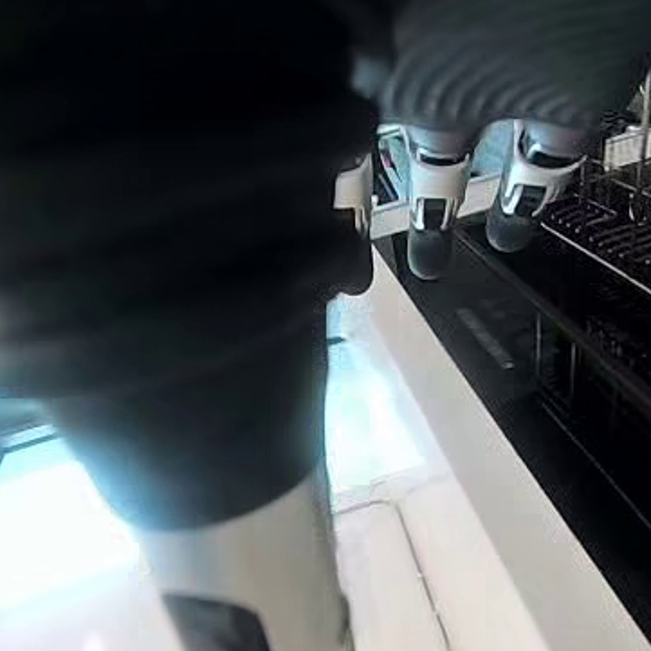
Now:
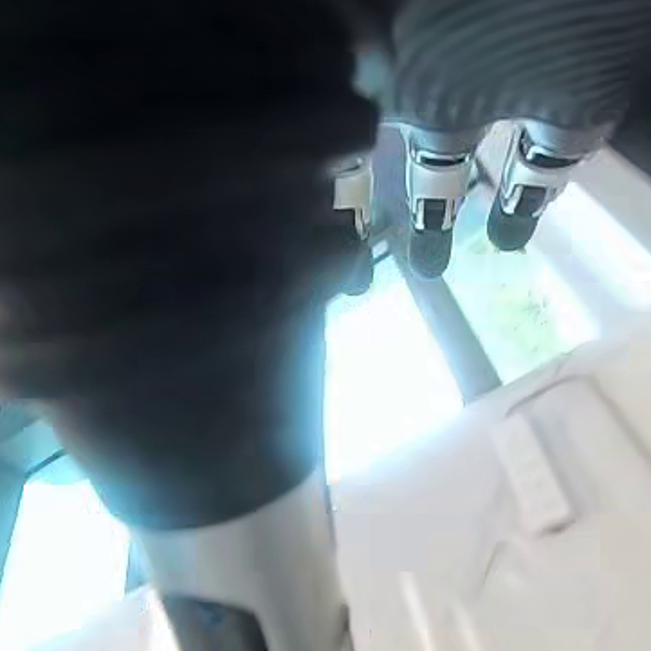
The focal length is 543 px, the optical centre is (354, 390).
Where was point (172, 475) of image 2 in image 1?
on the gripper
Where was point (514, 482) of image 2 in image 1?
hidden
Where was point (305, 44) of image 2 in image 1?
on the gripper
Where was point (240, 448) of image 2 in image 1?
on the gripper
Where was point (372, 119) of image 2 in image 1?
on the gripper
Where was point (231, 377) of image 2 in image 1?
on the gripper
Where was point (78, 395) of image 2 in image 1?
on the gripper
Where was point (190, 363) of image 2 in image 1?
on the gripper
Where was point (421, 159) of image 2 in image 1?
on the gripper
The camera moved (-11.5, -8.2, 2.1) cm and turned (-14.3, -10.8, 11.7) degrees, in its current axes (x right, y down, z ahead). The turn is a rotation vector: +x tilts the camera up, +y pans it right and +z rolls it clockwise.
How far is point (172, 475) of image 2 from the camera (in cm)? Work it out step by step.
Same point in image 1: it moves with the camera, so can't triangulate
Estimated depth ≈ 5.7 cm
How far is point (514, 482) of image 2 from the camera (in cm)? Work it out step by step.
Same point in image 1: hidden, so can't triangulate
Estimated depth ≈ 82.8 cm
